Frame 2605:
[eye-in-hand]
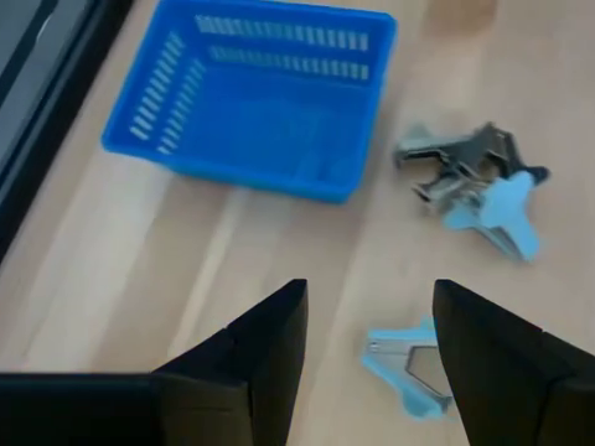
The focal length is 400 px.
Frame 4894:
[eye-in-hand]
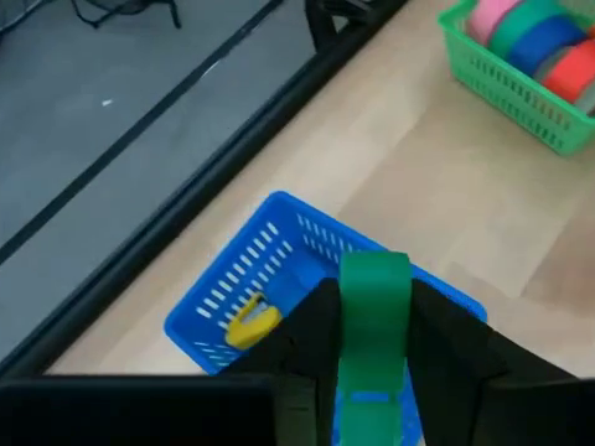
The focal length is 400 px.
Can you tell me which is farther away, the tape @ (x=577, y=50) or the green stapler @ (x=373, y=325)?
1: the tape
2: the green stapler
1
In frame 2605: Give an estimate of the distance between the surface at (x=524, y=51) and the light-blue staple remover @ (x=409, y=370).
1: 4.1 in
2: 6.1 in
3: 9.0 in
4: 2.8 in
3
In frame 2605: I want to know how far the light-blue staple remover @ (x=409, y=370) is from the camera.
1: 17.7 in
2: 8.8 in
2
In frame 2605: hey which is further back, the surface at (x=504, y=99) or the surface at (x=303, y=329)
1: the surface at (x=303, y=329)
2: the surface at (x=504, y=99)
2
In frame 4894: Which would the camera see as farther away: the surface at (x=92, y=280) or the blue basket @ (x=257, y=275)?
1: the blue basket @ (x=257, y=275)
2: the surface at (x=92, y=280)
2
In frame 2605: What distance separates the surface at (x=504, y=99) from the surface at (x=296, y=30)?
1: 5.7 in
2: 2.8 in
1
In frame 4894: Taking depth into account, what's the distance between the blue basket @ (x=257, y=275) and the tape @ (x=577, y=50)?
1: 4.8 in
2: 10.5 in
2
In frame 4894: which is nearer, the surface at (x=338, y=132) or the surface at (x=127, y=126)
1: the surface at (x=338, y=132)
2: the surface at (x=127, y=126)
1
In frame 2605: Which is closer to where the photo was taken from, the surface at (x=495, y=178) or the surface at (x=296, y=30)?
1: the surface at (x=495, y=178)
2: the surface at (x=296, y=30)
1
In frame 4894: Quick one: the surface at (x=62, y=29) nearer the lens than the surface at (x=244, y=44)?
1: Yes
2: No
2
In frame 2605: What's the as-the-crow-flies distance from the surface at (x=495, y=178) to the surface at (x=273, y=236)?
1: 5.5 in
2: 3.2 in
1
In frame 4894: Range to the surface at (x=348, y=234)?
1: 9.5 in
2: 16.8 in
1
